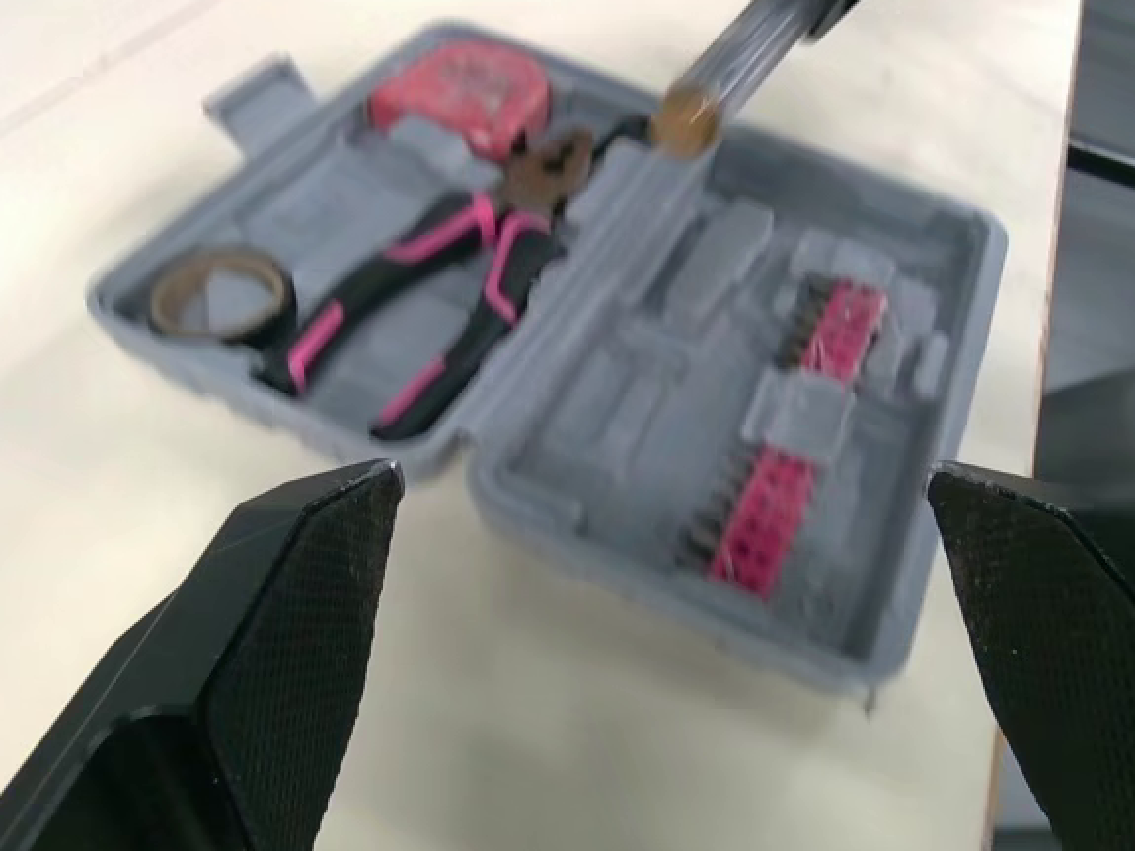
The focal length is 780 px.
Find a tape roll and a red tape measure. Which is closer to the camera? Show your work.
Tape roll: at (222, 291), depth ≈ 24.3 cm
Red tape measure: at (456, 83), depth ≈ 30.6 cm
Compare the depths: 24.3 < 30.6
Closer to the camera: tape roll
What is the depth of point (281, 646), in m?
0.066
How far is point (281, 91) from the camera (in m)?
0.278
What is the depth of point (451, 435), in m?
0.214
